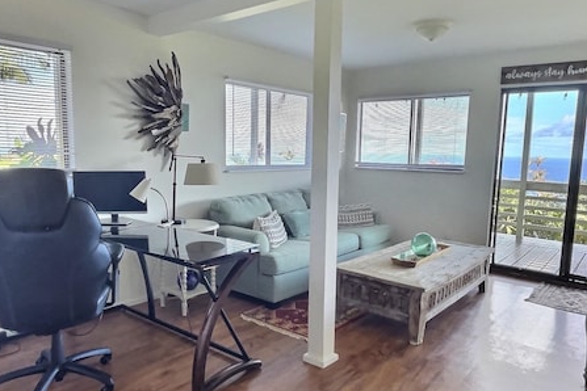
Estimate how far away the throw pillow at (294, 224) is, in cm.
430.9
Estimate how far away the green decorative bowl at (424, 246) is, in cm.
370.7
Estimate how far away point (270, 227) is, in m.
3.906
